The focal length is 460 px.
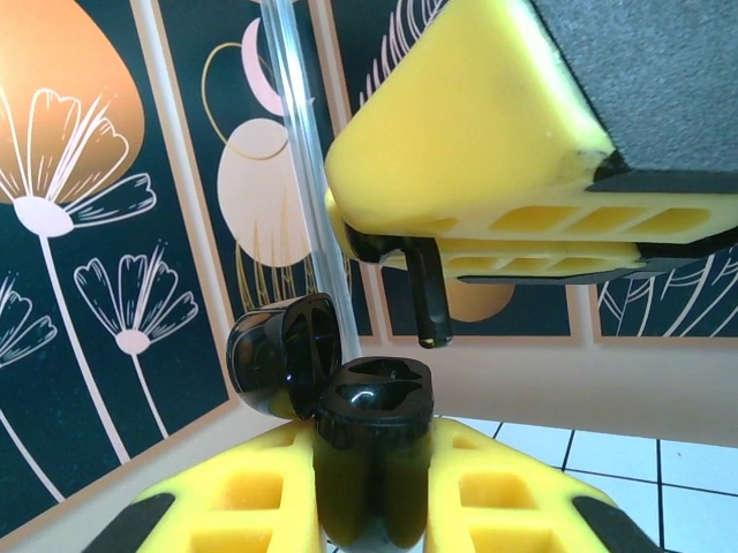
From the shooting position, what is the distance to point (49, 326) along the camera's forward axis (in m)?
0.481

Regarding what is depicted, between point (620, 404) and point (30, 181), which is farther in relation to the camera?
point (620, 404)

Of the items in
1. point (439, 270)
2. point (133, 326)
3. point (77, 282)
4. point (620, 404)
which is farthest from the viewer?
point (620, 404)

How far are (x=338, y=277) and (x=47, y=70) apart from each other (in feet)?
1.712

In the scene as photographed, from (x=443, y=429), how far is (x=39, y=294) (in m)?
0.532

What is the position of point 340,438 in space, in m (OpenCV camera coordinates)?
(-0.004, 0.025, 0.071)

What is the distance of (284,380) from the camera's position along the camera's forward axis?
78 mm

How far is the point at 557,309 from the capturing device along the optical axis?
681 millimetres

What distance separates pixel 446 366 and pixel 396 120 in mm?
768

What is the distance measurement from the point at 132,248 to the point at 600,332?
0.647 meters

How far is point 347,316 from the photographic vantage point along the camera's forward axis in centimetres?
87.5

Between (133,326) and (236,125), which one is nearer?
(133,326)

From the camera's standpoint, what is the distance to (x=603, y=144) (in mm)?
53

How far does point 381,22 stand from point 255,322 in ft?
2.462

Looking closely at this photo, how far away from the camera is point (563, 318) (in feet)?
2.230

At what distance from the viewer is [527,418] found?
740mm

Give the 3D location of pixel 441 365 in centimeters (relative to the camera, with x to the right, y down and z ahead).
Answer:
(13.1, 15.3, 80.6)

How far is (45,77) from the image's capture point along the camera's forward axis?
0.493 meters

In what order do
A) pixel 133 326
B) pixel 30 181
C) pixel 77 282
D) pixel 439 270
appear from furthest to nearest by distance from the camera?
1. pixel 133 326
2. pixel 77 282
3. pixel 30 181
4. pixel 439 270

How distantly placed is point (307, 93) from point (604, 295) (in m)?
0.588

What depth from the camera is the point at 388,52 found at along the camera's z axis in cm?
71.8

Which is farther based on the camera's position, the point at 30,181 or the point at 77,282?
the point at 77,282

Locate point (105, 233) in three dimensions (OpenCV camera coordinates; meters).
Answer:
(-0.310, -0.054, 0.537)
